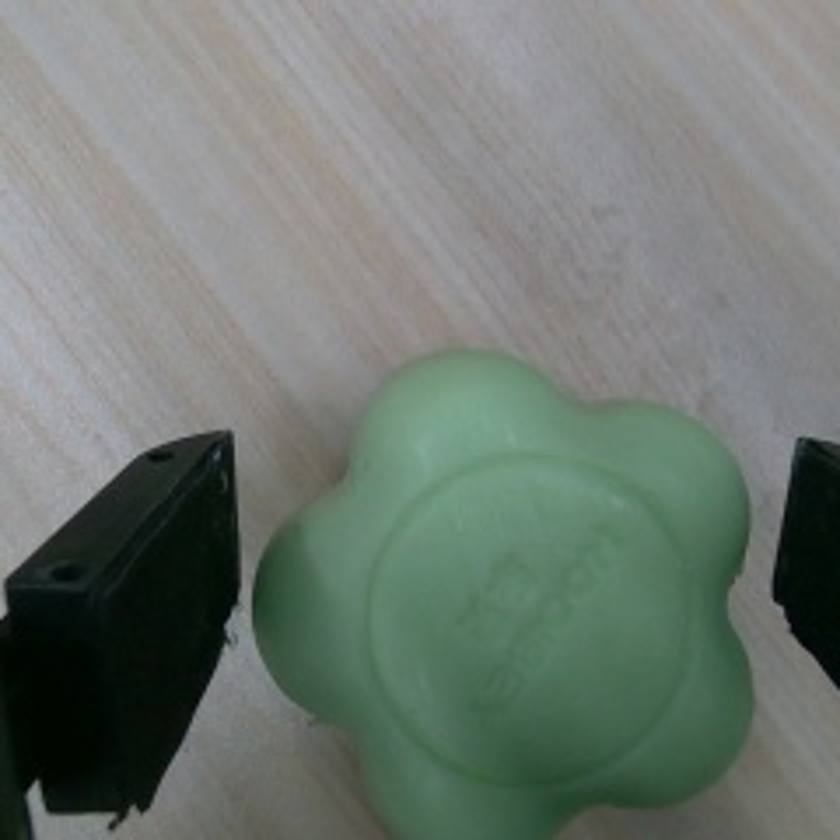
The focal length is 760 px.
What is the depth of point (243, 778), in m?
0.12
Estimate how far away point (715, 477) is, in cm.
9.5
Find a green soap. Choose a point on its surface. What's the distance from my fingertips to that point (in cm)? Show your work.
Where the fingertips would meet: at (492, 463), depth ~ 11.2 cm
Green soap: at (491, 624), depth ~ 8.9 cm
Ahead = object depth - fingertip depth = 8.9 - 11.2 = -2.3 cm
Right of the fingertips ~ -0.2 cm
Down from the fingertips ~ 1.7 cm
Straight-line distance = sqrt(ahead**2 + right**2 + down**2) = sqrt((-2.3)**2 + (-0.2)**2 + 1.7**2) = 2.9 cm
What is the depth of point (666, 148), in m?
0.13
